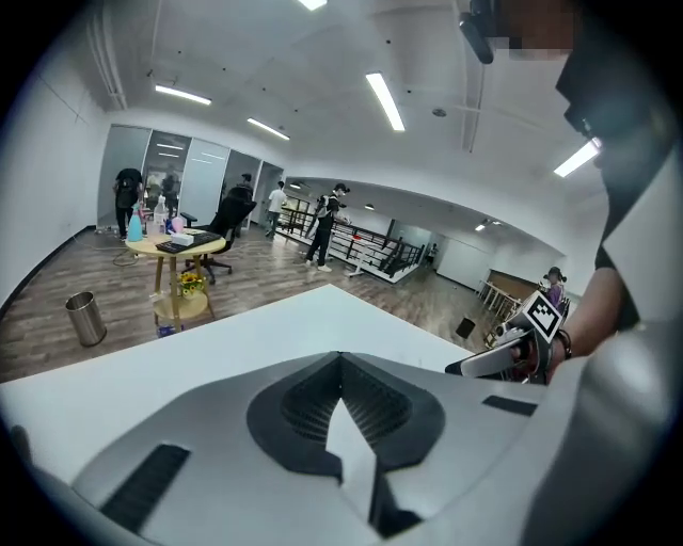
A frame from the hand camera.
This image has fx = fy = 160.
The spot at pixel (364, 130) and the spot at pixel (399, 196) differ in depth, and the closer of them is the spot at pixel (364, 130).
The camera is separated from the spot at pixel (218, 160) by 3.23 m.
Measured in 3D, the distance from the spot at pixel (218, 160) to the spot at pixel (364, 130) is 3.95 m.
